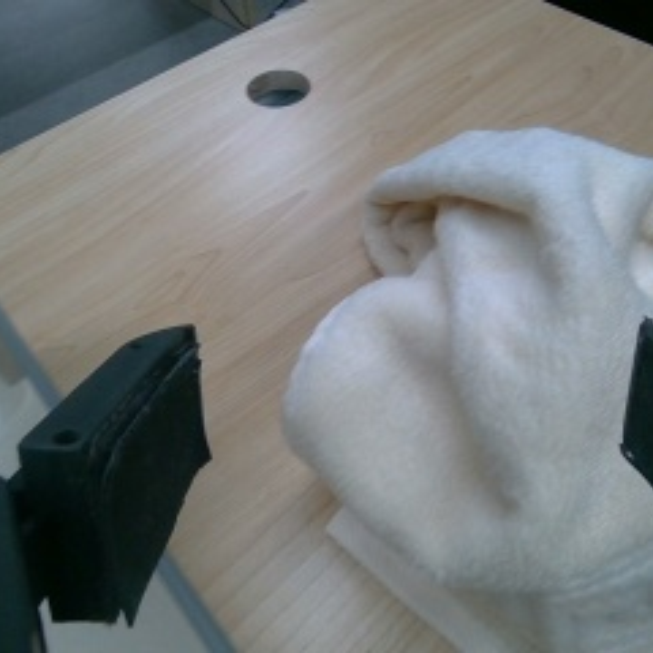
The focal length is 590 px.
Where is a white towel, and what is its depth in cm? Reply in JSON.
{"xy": [542, 238], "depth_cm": 17.9}
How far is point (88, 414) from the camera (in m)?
0.069
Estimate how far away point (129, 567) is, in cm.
7.0
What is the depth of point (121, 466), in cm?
6.9
